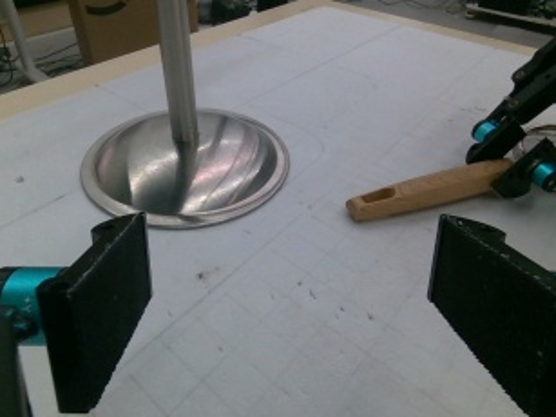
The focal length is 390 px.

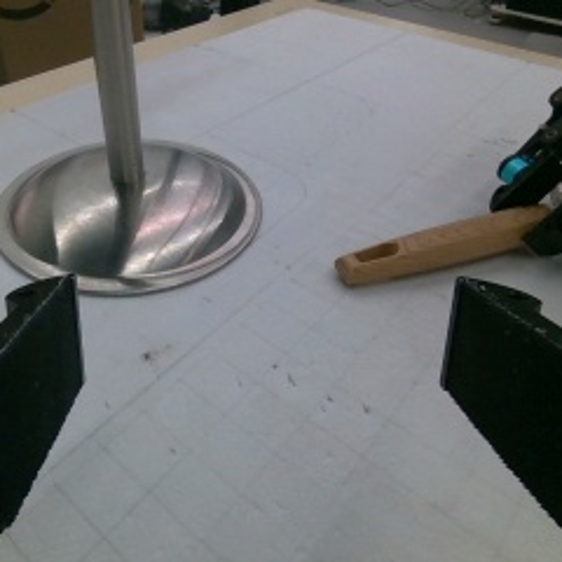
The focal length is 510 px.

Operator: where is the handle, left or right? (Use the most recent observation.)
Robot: right
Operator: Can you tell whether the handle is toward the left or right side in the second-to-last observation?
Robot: right
